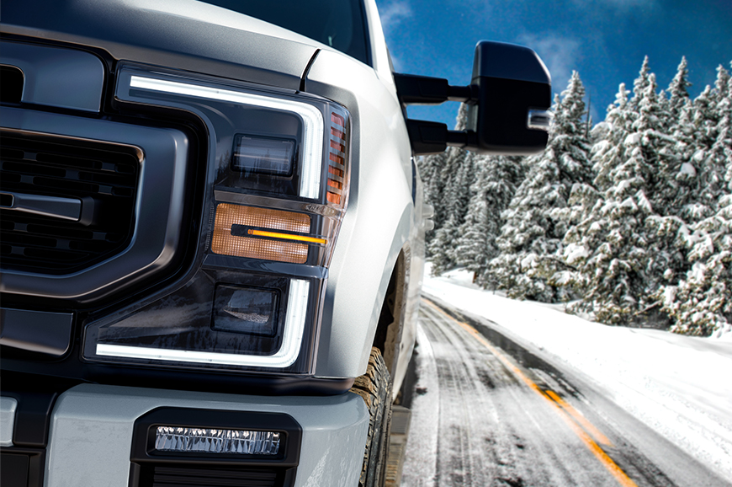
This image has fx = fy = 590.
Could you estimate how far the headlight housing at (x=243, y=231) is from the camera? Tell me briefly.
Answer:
The headlight housing at (x=243, y=231) sits about 108.6 centimetres away.
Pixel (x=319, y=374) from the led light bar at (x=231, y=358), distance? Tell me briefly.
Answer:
~16.6 centimetres
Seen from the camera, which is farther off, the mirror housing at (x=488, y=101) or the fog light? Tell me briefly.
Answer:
The mirror housing is deeper.
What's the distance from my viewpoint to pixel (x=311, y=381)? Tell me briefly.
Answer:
Roughly 112.5 centimetres.
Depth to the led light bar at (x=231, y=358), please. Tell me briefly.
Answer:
Estimated at 108.2 centimetres.
